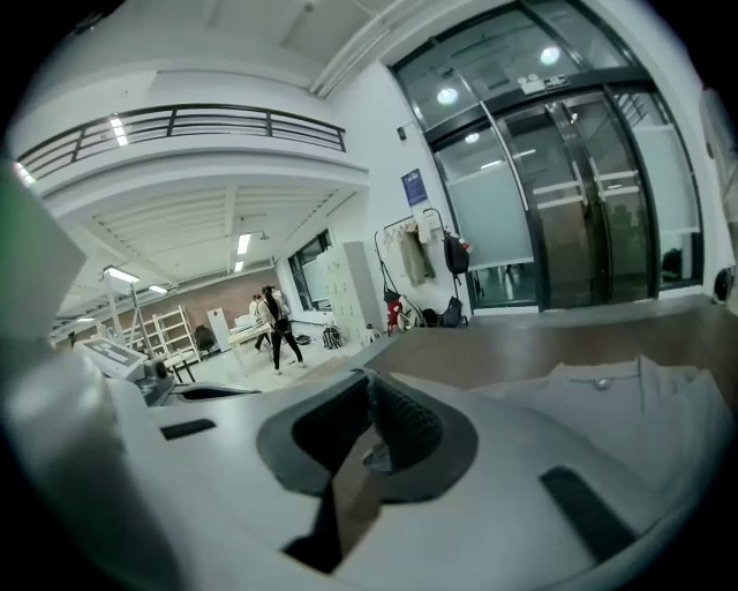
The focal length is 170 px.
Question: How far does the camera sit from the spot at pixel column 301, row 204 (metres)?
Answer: approximately 3.122 metres

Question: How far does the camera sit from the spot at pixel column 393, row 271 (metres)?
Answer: approximately 2.562 metres

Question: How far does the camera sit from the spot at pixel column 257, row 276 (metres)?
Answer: approximately 5.965 metres

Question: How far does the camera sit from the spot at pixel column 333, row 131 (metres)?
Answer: approximately 2.407 metres

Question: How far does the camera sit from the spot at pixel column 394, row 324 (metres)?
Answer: approximately 2.478 metres

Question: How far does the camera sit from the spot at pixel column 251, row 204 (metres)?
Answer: approximately 2.349 metres

